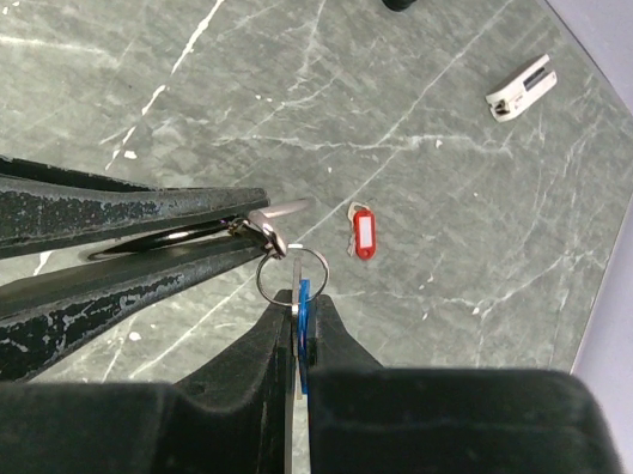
- What's the distance from my viewpoint to the surface at (x=190, y=129)? Use a full sentence.
- The estimated depth of the surface at (x=190, y=129) from the camera is 15.4 in.
- From the camera's point of view, is the surface at (x=606, y=177) more than 50 in away?
- No.
- How far from the camera would you say the surface at (x=578, y=324) is? Use a full sentence.
- The z-distance from the camera to the surface at (x=578, y=324) is 24.6 in.
- From the viewpoint of this shot, is the surface at (x=461, y=260) under 40 in away?
- Yes.
- Distance of the surface at (x=504, y=115) from the lens? Use a full sentence.
- The surface at (x=504, y=115) appears at a camera distance of 21.2 in.
- How far from the camera would you say the surface at (x=464, y=315) is? Use a full sentence.
- The distance from the camera to the surface at (x=464, y=315) comes out to 20.8 in.
- So how far away from us is the surface at (x=308, y=12) in this picture? Use a full sentence.
- The distance between the lens and the surface at (x=308, y=12) is 17.5 in.
